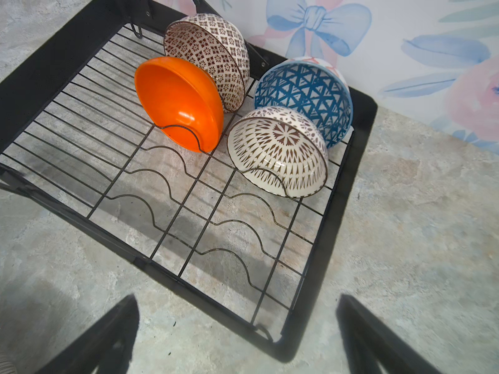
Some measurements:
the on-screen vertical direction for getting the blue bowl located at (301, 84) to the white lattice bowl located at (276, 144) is down
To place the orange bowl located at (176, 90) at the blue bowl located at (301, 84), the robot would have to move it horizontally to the right in the image.
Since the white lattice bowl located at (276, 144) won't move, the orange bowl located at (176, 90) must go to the right in the image to meet it.
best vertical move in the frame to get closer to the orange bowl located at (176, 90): up
